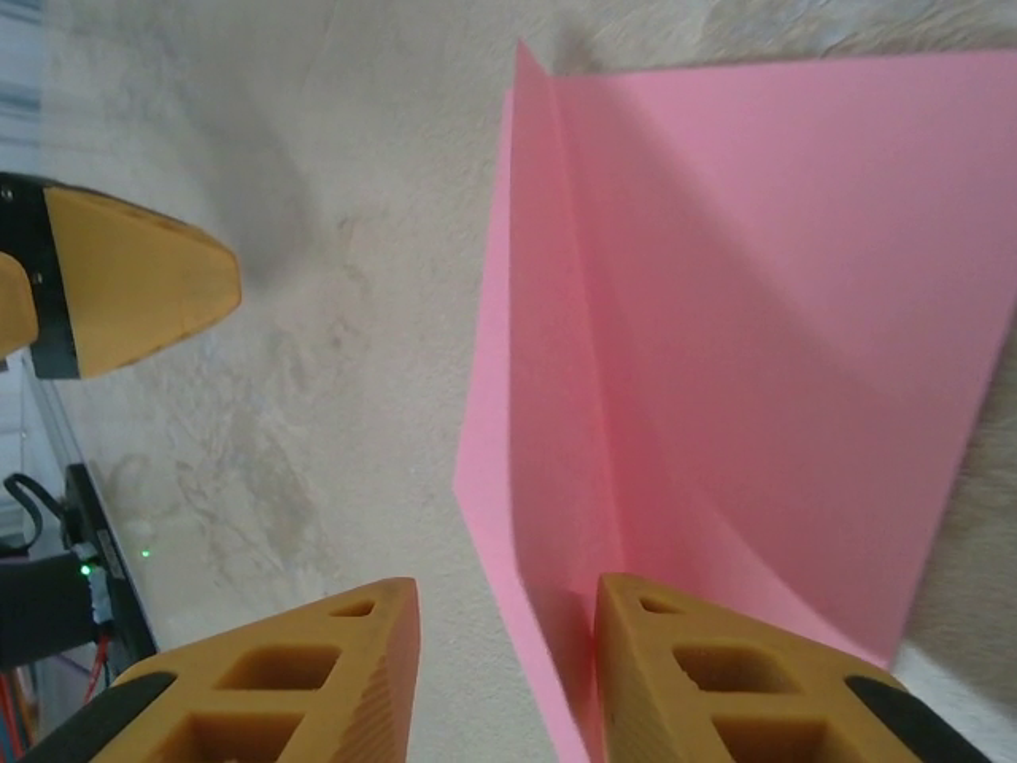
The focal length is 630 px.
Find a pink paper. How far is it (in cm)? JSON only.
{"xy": [750, 278], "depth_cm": 10.2}
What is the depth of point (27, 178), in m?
0.186
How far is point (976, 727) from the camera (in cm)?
8.6
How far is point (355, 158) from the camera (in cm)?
17.8
